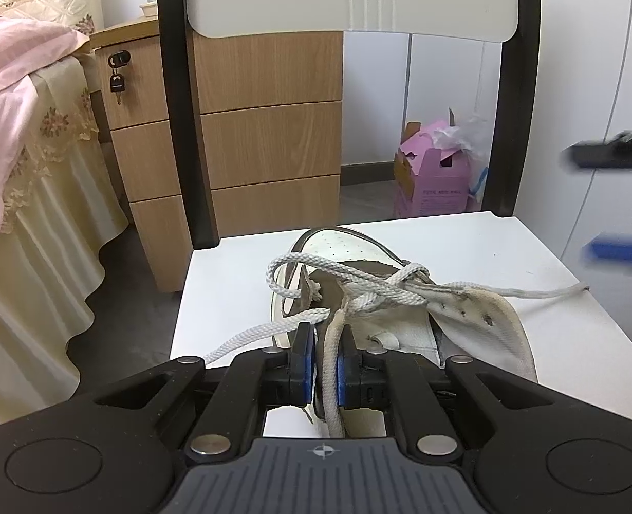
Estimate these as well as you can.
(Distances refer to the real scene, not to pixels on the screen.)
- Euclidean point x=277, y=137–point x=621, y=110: 22 inches.
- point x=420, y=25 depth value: 11 inches.
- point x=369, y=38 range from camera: 38 inches.
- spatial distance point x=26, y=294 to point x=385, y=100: 42 inches.
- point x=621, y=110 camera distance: 15 inches.
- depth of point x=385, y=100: 43 inches.
